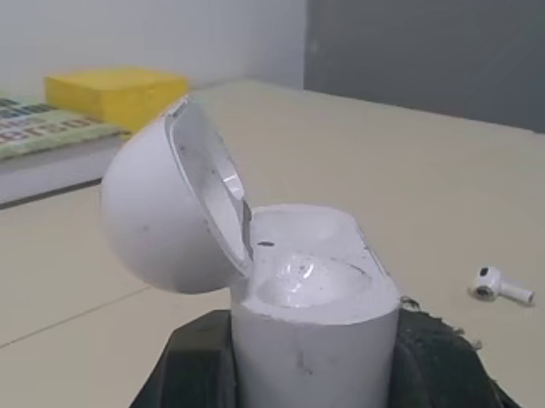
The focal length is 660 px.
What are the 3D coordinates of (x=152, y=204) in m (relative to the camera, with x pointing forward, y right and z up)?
(0.072, -0.013, 0.000)

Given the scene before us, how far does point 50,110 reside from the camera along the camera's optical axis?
53.7cm

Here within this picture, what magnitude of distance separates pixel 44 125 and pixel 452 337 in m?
0.458

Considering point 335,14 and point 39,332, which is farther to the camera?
point 335,14

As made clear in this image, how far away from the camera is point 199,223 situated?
7.1 centimetres

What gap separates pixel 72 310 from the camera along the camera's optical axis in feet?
0.972

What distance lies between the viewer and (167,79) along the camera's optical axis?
609 mm

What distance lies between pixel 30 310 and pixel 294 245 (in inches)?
9.69

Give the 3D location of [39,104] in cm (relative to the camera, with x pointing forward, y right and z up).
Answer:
(56.5, -19.9, 8.4)

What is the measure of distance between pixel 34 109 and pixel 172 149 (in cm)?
50.9

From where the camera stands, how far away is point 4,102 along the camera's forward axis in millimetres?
567

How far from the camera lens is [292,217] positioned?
0.088 m

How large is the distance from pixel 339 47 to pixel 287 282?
0.866 m

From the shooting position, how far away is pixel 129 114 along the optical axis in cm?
58.0

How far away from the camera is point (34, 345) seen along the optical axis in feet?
0.878

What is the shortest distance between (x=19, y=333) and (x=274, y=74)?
2.241 feet

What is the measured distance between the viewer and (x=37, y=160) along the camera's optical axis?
435 mm

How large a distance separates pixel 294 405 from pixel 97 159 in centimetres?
42.2

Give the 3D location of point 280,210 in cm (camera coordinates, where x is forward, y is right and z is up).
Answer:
(9.0, 0.1, -0.1)
